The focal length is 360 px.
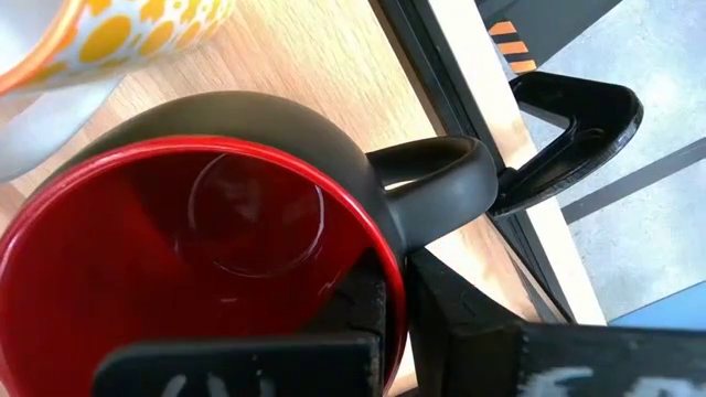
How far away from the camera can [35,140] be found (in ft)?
0.29

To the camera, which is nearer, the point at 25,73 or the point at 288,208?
the point at 25,73

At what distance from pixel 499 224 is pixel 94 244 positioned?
0.20 meters

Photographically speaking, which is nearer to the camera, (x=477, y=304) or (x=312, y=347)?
(x=312, y=347)

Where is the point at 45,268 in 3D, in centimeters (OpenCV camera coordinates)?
(-8.2, 1.8, 9.3)

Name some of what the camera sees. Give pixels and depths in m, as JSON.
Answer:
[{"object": "black frame rail", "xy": [574, 121], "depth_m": 0.196}, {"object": "handle", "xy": [442, 189], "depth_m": 0.101}]

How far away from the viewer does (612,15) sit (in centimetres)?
92.1

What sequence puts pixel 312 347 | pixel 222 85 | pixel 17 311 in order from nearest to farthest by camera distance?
pixel 312 347, pixel 17 311, pixel 222 85

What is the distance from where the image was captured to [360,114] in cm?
16.9

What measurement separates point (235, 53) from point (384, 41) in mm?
66

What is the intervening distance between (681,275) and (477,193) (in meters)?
1.59

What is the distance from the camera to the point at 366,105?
167mm

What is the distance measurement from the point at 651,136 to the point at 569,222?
0.33m

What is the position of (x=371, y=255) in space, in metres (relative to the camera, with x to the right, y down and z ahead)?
(0.003, 0.014, 0.095)

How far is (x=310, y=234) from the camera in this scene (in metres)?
0.14

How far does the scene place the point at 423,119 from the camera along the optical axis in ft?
0.56

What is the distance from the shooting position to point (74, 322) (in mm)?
102

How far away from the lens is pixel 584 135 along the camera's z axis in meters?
0.18
